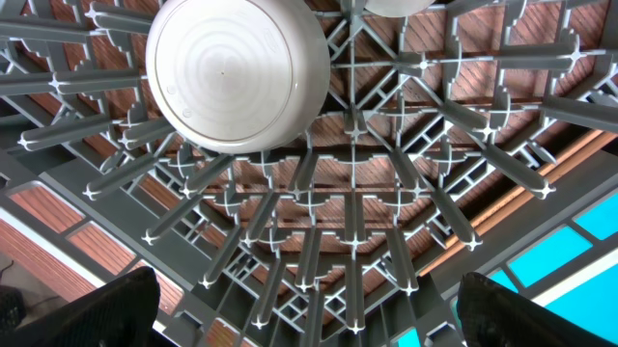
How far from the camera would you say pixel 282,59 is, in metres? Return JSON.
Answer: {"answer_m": 0.171}
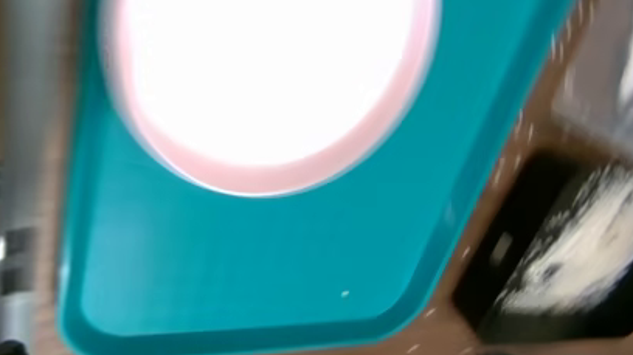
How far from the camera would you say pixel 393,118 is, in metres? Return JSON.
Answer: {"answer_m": 0.350}
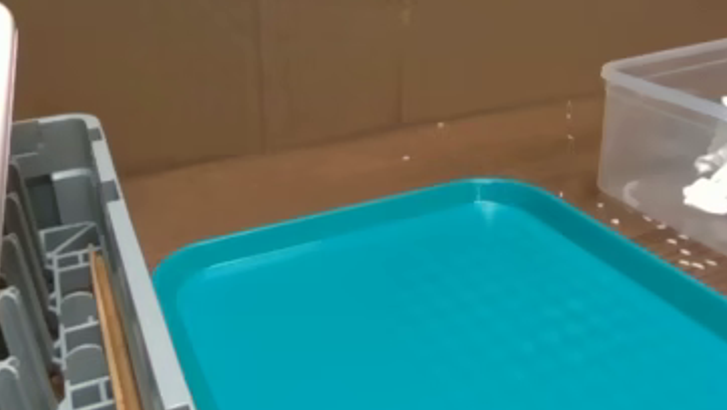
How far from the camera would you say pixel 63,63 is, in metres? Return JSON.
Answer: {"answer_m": 0.522}
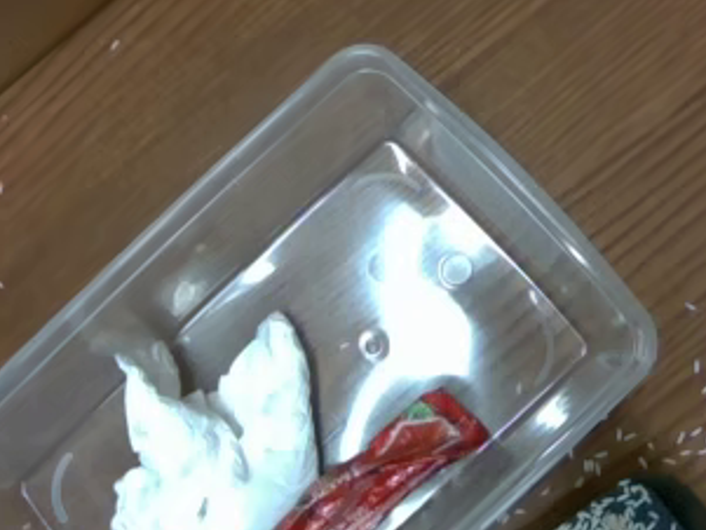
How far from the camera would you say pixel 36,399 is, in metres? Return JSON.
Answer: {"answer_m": 0.365}
